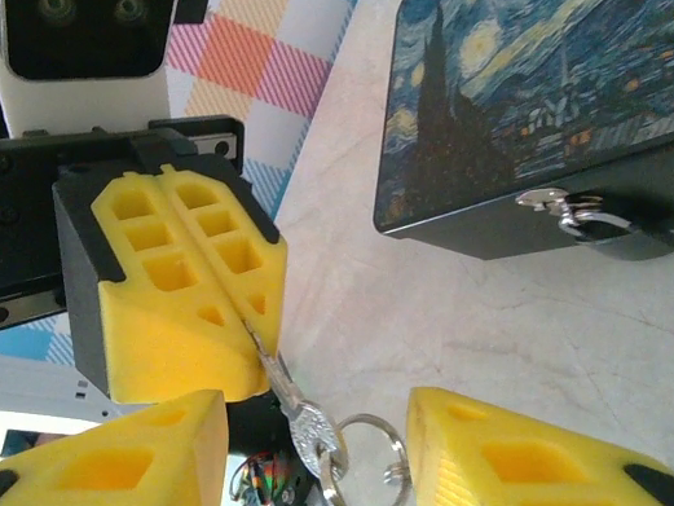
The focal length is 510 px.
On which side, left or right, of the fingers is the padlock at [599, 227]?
The answer is right.
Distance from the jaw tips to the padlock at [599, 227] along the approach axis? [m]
0.136 m or so.
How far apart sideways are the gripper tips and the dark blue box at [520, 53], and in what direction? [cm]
Should be 9.7 cm to the right.
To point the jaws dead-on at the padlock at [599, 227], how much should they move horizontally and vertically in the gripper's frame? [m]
Move the gripper 0.130 m to the right and 0.030 m down.
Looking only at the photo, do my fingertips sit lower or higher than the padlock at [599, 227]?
The fingertips are lower in the photo.
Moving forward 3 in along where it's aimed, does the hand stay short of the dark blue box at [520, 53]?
yep
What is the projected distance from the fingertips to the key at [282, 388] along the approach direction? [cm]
Approximately 1.4 cm.
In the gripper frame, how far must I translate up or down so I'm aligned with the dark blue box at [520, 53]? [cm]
The gripper should go 3.9 cm up.
